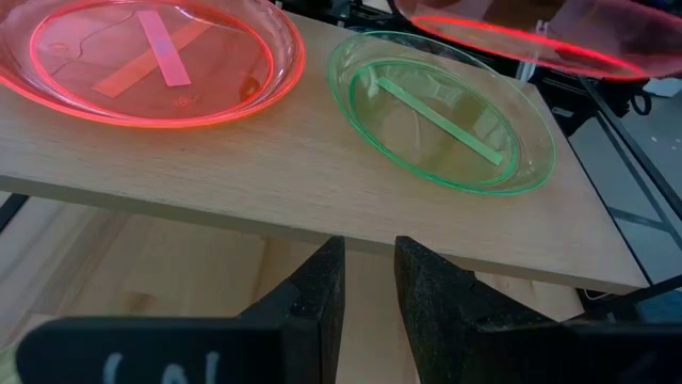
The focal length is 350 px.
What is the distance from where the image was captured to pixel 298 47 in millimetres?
223

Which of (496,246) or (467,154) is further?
(467,154)

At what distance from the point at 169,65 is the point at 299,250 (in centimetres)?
17.6

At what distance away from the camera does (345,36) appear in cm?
26.7

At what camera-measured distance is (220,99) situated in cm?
18.4

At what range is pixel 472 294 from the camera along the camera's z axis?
0.068 m

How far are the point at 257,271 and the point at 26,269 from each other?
157 millimetres

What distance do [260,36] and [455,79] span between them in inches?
5.77

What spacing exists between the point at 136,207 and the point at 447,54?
0.259 metres

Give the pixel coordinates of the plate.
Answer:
(533, 37)

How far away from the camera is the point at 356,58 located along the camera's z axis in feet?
0.807

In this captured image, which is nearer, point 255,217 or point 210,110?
point 255,217

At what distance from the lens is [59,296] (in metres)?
0.233

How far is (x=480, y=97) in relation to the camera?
25.8 cm

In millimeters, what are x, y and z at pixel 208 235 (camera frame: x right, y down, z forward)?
(-114, 33, 290)

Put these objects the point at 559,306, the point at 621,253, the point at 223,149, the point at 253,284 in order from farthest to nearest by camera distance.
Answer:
the point at 559,306 → the point at 253,284 → the point at 621,253 → the point at 223,149

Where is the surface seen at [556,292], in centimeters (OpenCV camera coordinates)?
(22.1, 10.0, 35.5)

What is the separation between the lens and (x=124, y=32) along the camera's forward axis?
0.194m
